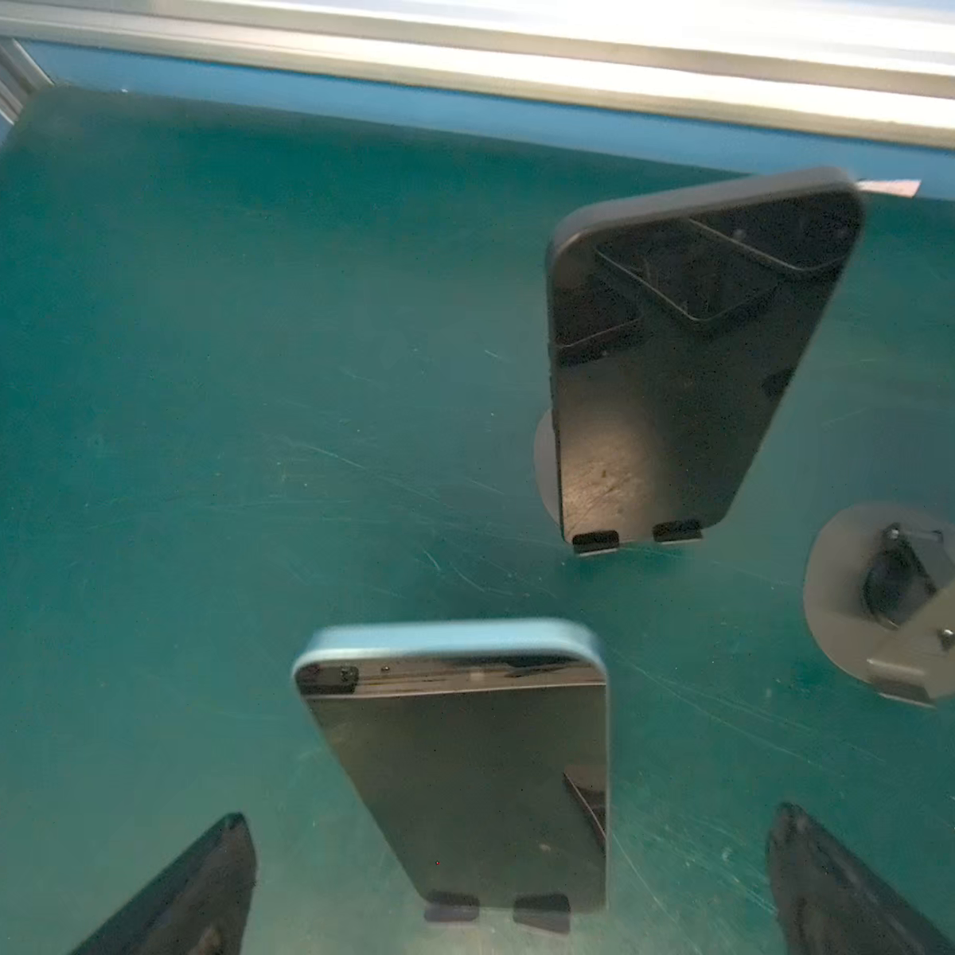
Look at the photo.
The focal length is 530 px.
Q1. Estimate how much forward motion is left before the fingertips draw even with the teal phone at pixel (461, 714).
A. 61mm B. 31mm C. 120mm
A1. B.

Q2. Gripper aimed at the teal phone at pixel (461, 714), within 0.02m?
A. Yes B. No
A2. A.

